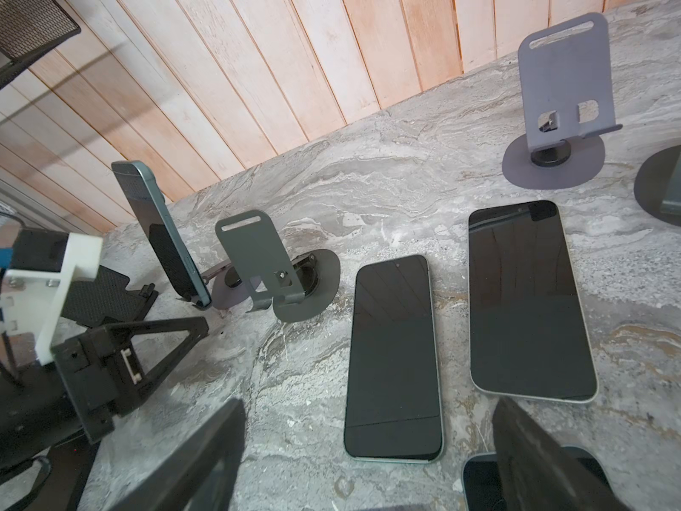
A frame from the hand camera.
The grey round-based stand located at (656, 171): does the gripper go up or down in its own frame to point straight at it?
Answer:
up
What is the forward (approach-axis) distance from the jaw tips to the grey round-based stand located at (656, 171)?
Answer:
about 0.165 m
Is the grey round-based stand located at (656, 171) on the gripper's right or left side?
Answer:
right
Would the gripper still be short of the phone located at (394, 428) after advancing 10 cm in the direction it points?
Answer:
no
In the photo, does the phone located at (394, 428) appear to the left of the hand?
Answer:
no
